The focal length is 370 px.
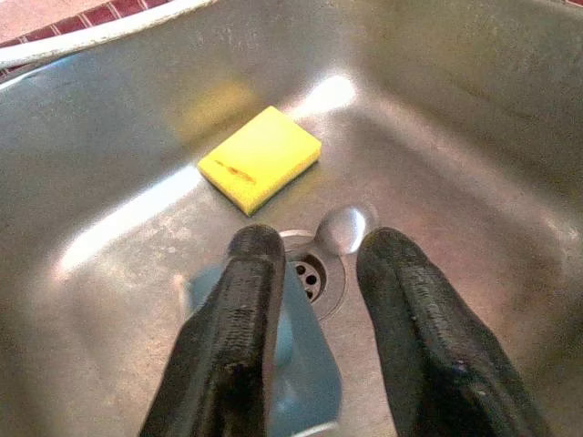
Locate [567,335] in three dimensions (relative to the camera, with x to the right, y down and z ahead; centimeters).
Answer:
(19.2, 8.4, 25.5)

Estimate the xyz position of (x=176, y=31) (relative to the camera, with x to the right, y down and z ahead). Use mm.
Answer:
(-81, -127, 251)

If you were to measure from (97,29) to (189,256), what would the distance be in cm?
17.6

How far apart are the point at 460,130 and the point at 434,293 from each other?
298mm

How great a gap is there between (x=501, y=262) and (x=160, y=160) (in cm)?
29.2

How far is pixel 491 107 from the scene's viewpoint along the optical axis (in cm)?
29.5

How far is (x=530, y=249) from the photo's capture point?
0.292m

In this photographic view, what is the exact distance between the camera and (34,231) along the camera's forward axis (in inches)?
10.39

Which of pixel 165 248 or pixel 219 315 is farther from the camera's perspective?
pixel 165 248

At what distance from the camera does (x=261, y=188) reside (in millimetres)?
319

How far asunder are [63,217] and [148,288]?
0.084m

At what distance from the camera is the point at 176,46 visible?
10.14 inches

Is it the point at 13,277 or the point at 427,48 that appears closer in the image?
the point at 13,277

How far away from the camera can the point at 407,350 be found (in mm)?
67

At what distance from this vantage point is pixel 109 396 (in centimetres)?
24.8

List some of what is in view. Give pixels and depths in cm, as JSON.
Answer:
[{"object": "drain", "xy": [310, 274], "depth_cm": 29.8}]

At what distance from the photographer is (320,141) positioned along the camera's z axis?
33.8 centimetres

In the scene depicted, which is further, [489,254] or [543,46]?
[489,254]
